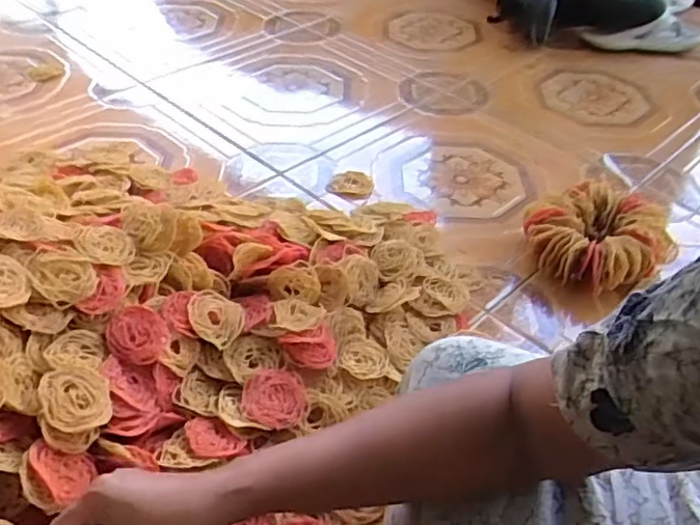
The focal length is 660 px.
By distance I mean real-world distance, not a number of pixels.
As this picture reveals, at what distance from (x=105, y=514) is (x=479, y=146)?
835mm

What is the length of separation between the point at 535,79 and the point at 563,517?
0.98 metres

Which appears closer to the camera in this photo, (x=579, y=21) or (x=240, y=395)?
(x=240, y=395)

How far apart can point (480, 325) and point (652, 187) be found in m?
0.43

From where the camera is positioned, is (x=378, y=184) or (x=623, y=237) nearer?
(x=623, y=237)

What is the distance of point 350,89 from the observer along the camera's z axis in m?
1.25

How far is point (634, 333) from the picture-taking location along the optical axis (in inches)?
14.11

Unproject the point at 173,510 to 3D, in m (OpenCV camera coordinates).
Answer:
(-0.117, 0.165, 0.437)

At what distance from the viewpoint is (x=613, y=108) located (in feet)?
3.98

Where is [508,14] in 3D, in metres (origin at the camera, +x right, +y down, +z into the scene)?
(0.333, -0.523, 1.387)

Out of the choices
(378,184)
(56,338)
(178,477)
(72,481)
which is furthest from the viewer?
(378,184)

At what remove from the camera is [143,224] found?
717 mm

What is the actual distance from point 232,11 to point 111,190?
2.515 feet

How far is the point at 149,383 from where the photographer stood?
0.63 meters

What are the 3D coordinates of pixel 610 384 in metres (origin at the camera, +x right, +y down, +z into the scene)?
(0.147, 0.069, 0.373)

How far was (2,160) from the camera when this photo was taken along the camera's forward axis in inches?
40.44

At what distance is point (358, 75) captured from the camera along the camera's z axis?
128.7 centimetres

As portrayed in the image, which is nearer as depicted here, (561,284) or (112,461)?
(112,461)

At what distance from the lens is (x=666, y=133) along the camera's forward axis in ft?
3.79

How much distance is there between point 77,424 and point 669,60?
1307 mm

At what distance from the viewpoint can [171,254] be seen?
71.8 cm

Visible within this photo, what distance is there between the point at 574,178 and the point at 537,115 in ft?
0.62

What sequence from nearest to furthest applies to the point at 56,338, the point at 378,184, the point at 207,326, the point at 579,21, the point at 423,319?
the point at 56,338
the point at 207,326
the point at 423,319
the point at 378,184
the point at 579,21
